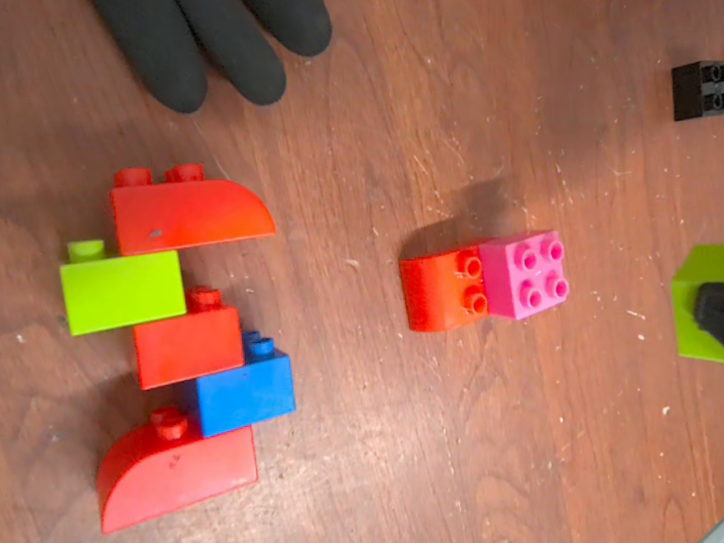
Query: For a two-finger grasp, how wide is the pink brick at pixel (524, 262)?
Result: Roughly 37 mm.
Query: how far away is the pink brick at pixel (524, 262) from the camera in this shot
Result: Roughly 244 mm.
